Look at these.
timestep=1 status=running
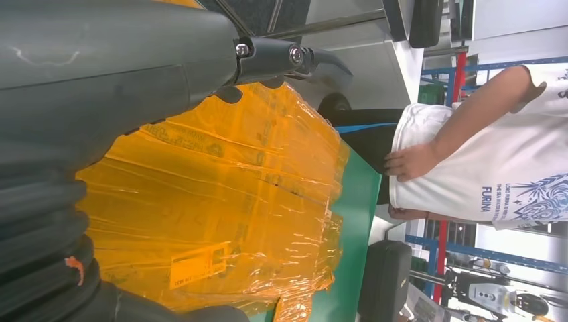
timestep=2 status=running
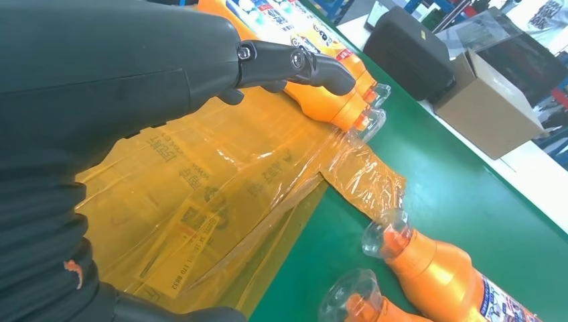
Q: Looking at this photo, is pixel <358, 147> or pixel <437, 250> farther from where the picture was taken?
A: pixel <358, 147>
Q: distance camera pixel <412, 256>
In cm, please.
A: 30.5
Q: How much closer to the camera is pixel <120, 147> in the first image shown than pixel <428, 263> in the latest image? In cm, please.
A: 6.8
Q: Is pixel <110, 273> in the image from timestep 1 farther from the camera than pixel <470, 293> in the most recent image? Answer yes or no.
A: No.
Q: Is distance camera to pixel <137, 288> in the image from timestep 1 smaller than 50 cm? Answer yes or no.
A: Yes.
